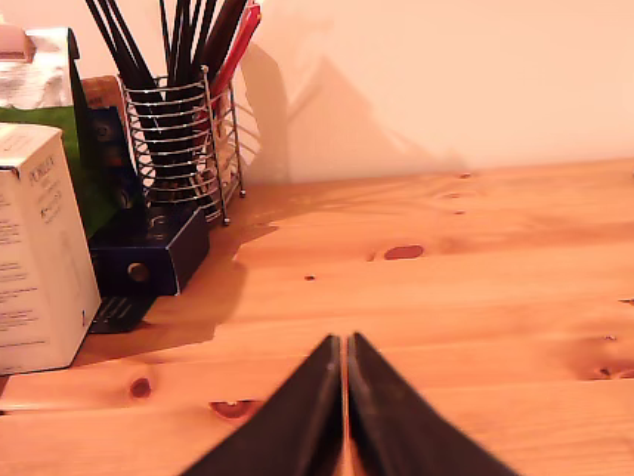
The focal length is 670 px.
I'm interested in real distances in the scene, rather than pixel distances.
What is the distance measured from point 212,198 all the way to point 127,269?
14.6cm

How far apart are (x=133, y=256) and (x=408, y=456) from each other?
478 millimetres

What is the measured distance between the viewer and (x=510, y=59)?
2.426ft

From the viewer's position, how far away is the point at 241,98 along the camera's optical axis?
0.789 meters

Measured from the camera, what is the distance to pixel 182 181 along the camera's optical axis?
63.8cm

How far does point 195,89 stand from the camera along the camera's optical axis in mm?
577

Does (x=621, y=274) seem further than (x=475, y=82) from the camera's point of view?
No

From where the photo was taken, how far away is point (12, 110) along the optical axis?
480 mm

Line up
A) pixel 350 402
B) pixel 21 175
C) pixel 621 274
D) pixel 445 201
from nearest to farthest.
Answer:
pixel 350 402
pixel 21 175
pixel 621 274
pixel 445 201

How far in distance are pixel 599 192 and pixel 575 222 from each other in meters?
0.081

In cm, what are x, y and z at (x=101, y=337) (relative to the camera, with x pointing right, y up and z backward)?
(-16.6, -7.7, -52.3)

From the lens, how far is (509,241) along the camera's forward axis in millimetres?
613

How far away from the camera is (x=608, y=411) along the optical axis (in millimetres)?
381

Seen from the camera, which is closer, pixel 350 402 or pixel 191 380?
pixel 350 402

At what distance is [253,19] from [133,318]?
27.7 cm

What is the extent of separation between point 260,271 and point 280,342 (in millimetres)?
134

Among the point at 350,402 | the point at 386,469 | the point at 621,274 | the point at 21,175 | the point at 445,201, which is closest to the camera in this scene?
the point at 386,469

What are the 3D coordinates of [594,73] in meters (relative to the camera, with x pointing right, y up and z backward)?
(0.308, 0.183, -0.734)

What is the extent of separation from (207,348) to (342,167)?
37.3 centimetres

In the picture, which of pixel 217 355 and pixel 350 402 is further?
pixel 217 355

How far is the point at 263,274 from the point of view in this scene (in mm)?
609

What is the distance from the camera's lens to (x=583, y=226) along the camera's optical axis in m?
0.619

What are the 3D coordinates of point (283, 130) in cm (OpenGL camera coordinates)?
(-4.1, 13.0, -80.2)
